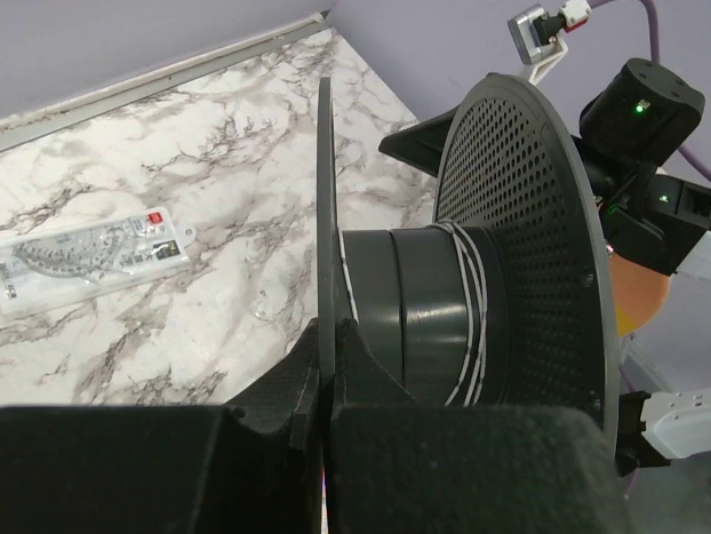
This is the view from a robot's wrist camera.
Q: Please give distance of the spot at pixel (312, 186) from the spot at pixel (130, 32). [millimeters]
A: I get 284 mm.
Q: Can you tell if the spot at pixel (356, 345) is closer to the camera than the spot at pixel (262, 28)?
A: Yes
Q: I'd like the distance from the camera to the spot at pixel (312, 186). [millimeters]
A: 637 mm or so.
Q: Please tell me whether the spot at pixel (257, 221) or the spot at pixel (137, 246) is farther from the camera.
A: The spot at pixel (257, 221) is farther.
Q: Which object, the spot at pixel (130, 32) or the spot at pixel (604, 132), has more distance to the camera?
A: Probably the spot at pixel (130, 32).
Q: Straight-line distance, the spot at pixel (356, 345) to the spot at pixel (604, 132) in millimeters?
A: roughly 338 mm
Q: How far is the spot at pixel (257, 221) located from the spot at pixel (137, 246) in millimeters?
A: About 147 mm apart.
